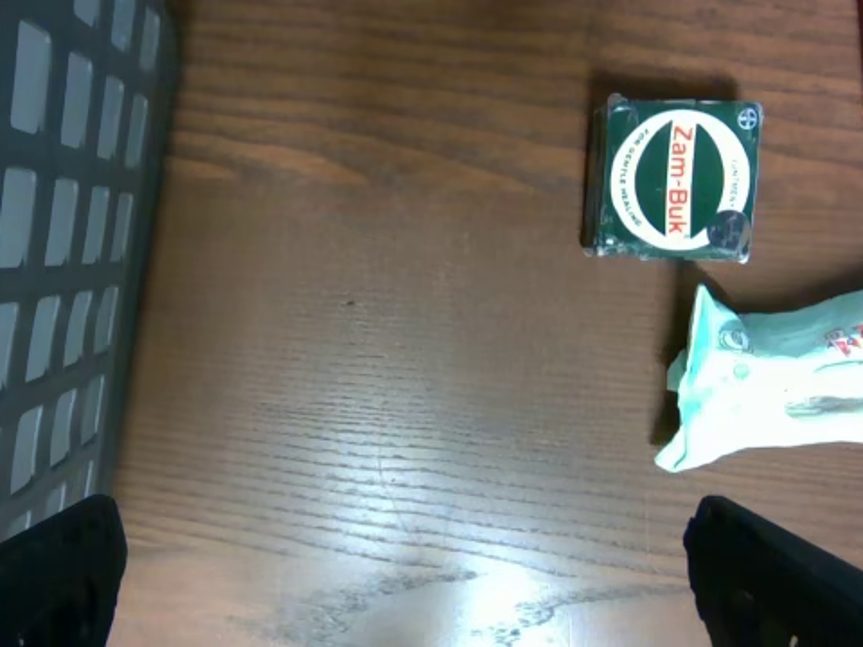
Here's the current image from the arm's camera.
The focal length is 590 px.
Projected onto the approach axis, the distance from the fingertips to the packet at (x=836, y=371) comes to 12.4 centimeters.
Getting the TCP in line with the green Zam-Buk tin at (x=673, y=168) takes 11.0 centimeters to the right and 2.6 centimeters up.
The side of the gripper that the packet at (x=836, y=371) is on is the right.
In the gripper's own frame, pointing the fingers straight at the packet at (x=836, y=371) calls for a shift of 17.1 centimeters to the right and 4.3 centimeters down.
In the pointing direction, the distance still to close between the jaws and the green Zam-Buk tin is 16.6 centimeters.
